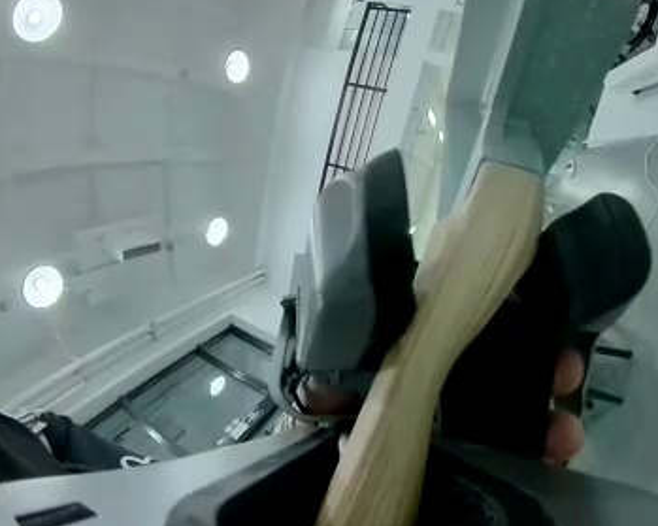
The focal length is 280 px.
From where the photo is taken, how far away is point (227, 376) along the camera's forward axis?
499.0 cm

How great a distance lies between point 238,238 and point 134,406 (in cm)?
400.7

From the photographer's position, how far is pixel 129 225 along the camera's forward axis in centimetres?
426.7

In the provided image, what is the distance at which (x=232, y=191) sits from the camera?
611.1 centimetres

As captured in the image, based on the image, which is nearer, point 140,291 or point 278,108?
point 140,291

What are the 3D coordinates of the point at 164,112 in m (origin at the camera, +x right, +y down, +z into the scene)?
(-2.809, -2.557, 4.361)

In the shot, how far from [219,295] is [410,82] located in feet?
17.799

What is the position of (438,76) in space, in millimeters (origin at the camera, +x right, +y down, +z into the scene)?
(1963, -3617, 4726)

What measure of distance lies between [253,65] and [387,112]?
115.95 inches

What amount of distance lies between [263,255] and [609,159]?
21.671 ft

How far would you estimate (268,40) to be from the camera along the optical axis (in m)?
5.233

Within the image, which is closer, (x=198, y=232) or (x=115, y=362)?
(x=115, y=362)

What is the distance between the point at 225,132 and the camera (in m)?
5.523

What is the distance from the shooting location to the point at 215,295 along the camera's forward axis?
572.4 cm

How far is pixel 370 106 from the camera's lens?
16.439ft

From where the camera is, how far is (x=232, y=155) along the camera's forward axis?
585.3cm

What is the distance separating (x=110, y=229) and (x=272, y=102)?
4.088 m

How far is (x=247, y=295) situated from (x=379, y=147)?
14.132ft

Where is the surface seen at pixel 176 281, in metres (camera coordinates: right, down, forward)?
(-3.038, 0.333, 5.443)

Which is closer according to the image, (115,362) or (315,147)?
(115,362)

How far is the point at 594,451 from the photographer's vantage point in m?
0.835
